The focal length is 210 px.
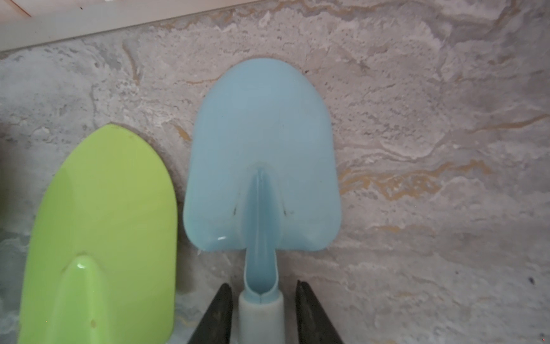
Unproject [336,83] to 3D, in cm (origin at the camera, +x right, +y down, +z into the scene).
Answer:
(3.1, -4.3, 11.1)

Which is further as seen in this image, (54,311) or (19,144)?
(19,144)

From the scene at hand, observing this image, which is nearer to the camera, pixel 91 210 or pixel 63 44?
pixel 91 210

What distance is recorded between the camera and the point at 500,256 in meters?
0.101

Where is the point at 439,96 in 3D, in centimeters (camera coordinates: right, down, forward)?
(8.3, -3.5, 11.1)

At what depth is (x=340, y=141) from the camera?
10.7 cm

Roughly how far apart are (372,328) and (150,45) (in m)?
0.172

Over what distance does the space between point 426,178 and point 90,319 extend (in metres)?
0.159

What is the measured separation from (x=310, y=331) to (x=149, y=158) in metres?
0.096

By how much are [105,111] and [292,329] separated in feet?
0.451

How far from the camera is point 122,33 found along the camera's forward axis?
11.4 cm

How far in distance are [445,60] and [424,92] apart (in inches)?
0.79

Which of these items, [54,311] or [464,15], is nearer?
[54,311]

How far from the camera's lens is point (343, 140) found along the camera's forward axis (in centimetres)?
10.7

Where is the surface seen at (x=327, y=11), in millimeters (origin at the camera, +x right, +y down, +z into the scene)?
(28, -80, 116)

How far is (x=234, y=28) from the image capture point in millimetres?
115

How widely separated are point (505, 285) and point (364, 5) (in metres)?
0.144

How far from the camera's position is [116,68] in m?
0.111

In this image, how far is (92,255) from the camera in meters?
0.086

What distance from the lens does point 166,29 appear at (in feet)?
0.376

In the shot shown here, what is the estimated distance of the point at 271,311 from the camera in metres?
0.074
